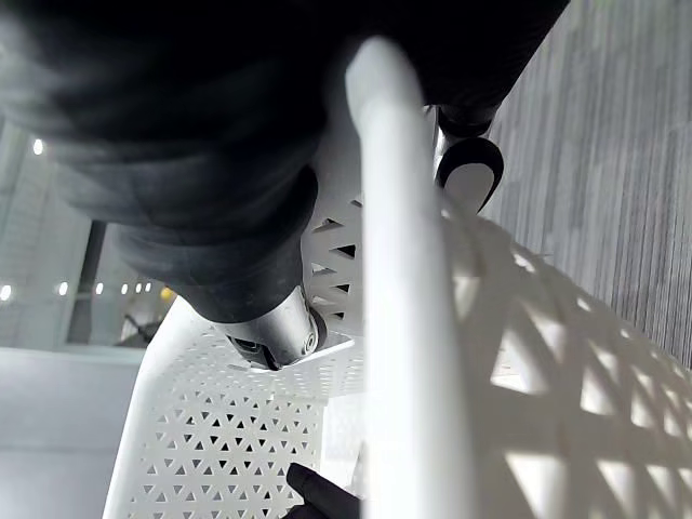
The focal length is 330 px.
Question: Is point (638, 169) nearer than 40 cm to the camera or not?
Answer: no

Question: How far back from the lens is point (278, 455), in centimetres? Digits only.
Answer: 26.1

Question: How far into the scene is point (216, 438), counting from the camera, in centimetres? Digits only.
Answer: 23.7

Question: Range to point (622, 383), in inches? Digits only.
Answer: 2.6

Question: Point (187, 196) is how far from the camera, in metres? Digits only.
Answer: 0.049

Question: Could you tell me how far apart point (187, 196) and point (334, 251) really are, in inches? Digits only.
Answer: 1.9

